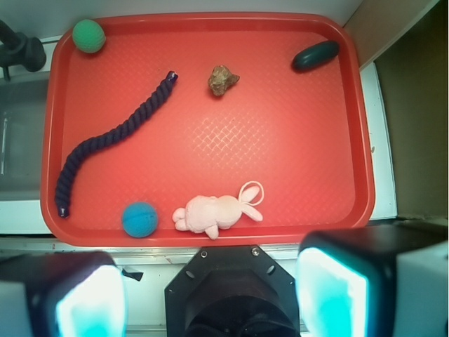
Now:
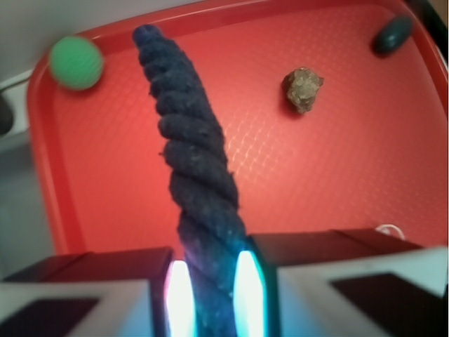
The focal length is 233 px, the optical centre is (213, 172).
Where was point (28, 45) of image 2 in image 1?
[64, 19]
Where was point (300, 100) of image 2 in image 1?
[213, 84]
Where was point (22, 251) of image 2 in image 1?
[25, 143]
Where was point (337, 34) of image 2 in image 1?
[267, 50]
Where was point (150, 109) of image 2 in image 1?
[125, 74]
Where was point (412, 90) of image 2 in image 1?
[319, 101]
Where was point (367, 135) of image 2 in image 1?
[268, 124]
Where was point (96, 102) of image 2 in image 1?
[95, 63]
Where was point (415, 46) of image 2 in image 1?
[336, 69]
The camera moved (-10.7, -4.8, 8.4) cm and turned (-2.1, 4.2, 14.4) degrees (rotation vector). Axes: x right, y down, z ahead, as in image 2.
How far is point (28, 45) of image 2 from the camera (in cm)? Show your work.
Same point in image 1: (64, 19)
Lens distortion: too large to triangulate
Depth ≈ 15.9 cm
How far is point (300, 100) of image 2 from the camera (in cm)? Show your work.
Same point in image 1: (213, 84)
Lens distortion: small
With the camera's turn undone = (213, 84) rotated by (2.1, -4.2, -14.4) degrees = (172, 79)
Disparity in x = 172 - 300 = -128 px
Pixels from centre = 172 - 213 = -41 px
Depth = (focal length × move right - pixels from centre × move ahead) / disparity = (233 × (-10.7) - (-41) × 8.4) / (-128) = (-2493.1 - (-344.4)) / (-128) = -2148.7 / (-128) = 16.8 cm
